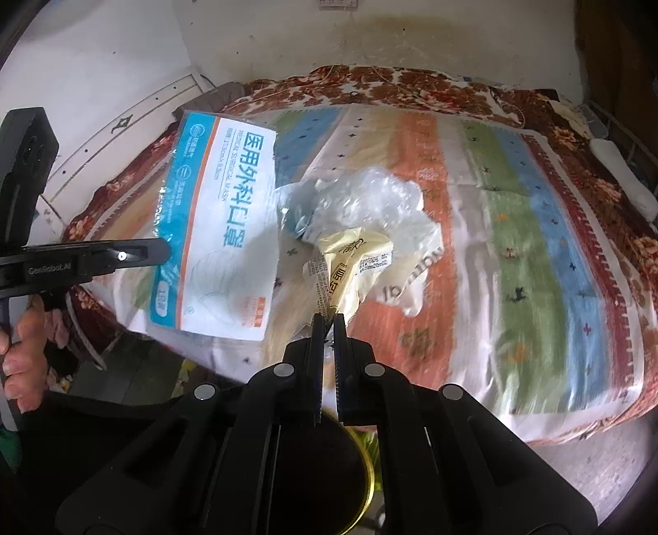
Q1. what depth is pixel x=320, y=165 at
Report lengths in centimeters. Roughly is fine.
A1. Estimated at 52cm.

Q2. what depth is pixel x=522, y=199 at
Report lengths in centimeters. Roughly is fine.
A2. Estimated at 39cm.

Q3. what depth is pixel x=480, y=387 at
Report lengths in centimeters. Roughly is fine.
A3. Estimated at 22cm.

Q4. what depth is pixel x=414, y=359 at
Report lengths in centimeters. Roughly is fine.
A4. Estimated at 25cm.

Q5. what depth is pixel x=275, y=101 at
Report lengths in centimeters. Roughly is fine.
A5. Estimated at 93cm.

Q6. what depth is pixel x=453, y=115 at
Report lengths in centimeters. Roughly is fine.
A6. Estimated at 67cm.

